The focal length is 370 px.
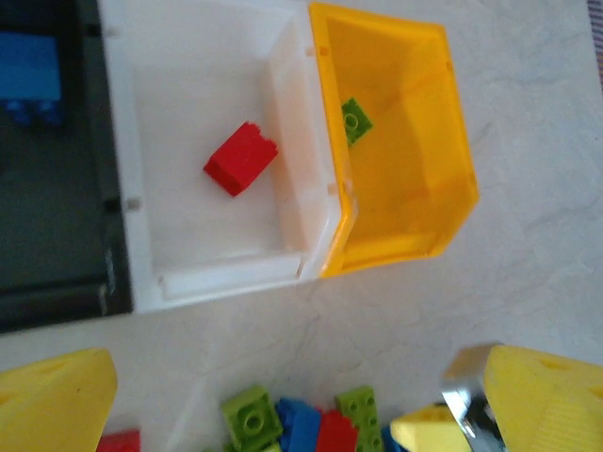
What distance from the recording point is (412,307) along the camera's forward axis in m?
0.336

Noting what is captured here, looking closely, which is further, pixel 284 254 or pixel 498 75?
pixel 498 75

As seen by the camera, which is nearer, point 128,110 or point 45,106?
point 128,110

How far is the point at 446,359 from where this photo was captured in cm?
34.4

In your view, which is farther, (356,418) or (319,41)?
(356,418)

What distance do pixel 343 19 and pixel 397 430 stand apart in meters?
0.293

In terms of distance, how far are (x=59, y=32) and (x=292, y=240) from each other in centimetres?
19.4

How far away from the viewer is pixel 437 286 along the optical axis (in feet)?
1.152

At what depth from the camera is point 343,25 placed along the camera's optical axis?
0.827ft

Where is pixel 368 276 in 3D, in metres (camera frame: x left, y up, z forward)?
(-0.063, -0.043, 0.322)

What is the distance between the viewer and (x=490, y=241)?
387 millimetres

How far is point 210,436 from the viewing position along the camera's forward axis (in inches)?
10.00

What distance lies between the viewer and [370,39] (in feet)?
0.893

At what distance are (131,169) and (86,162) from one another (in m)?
0.085

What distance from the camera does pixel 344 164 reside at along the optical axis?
0.752ft

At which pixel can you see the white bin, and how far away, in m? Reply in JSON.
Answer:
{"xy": [188, 245], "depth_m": 0.262}

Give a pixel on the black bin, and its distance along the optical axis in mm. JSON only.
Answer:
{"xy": [57, 217], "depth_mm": 232}

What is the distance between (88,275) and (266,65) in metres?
0.198

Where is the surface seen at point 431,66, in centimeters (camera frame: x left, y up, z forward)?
(-10.7, 12.8, 29.1)
